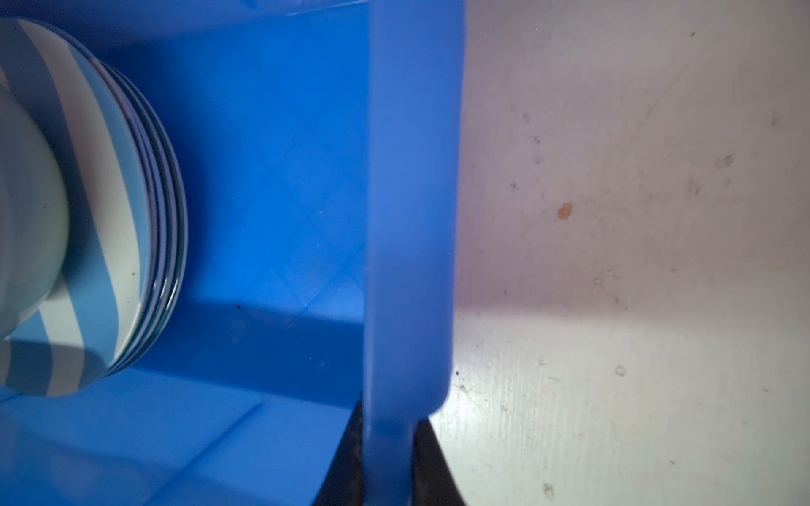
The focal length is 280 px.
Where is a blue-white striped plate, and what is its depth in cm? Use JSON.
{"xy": [63, 348], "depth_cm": 16.8}
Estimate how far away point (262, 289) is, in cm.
17.9
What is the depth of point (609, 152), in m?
0.132
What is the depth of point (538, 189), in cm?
14.0
